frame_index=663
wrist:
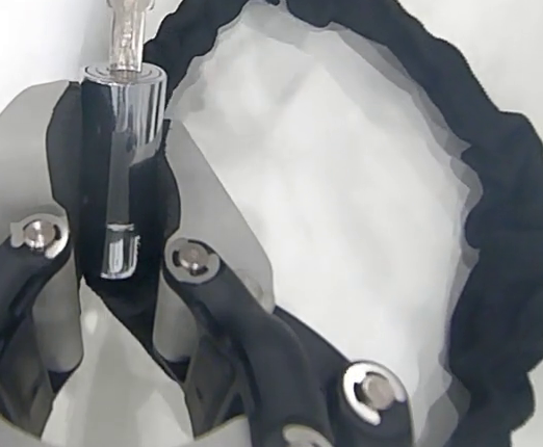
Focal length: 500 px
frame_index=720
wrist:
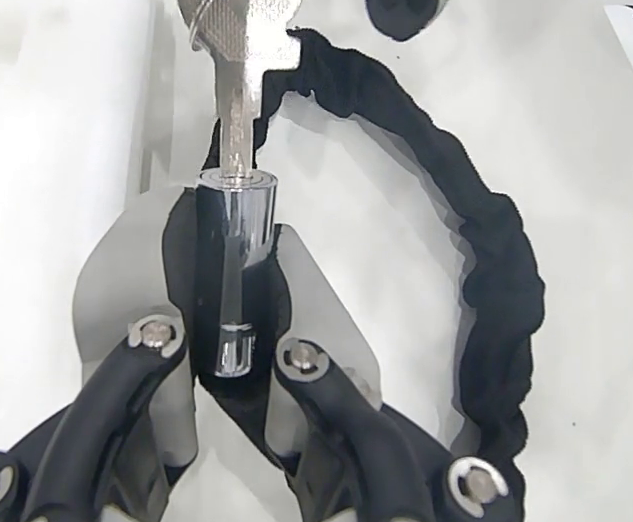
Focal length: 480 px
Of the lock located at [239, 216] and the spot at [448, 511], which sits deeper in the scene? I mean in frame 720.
the lock located at [239, 216]

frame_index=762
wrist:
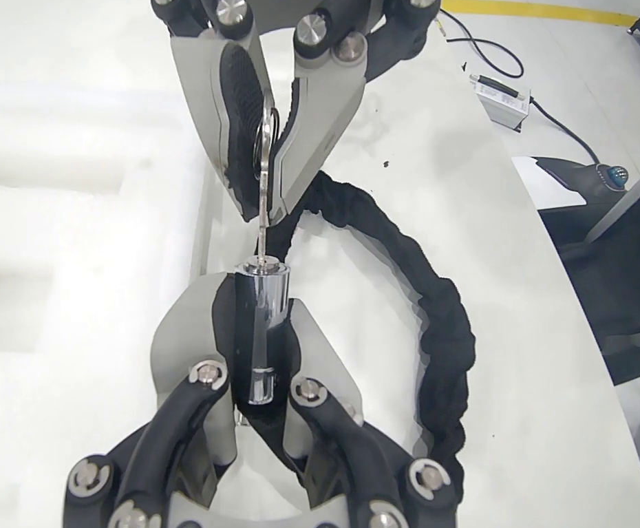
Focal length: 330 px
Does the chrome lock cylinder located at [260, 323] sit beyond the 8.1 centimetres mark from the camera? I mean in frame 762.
yes

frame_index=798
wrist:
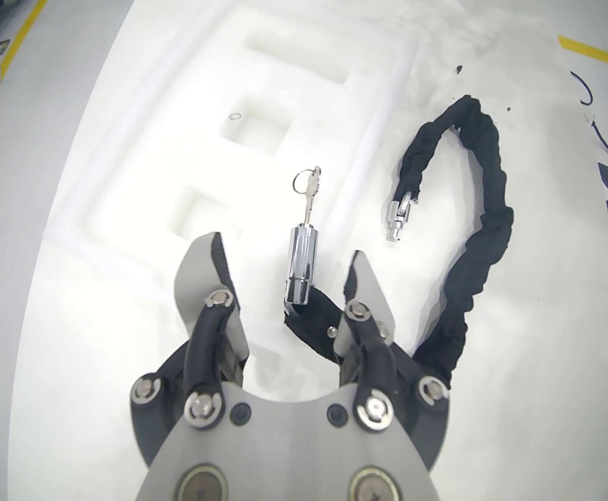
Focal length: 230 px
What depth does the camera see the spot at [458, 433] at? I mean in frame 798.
approx. 17 centimetres

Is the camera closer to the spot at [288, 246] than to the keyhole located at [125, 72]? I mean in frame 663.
no

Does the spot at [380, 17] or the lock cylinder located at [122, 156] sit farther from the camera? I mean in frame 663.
the spot at [380, 17]

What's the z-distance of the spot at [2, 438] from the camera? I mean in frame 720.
approx. 13 centimetres

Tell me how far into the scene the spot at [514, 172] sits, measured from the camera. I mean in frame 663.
approx. 21 centimetres

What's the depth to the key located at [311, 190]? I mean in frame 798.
approx. 17 centimetres

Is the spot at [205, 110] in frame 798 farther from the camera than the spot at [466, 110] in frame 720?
no

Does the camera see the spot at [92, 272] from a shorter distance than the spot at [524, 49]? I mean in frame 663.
yes

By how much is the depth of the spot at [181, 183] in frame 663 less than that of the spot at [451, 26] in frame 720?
16 centimetres

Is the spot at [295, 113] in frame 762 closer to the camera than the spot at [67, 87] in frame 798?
yes

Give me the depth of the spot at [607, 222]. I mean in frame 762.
approx. 65 centimetres

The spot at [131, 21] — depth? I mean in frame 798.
approx. 24 centimetres

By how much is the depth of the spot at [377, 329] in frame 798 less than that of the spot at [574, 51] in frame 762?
146 centimetres

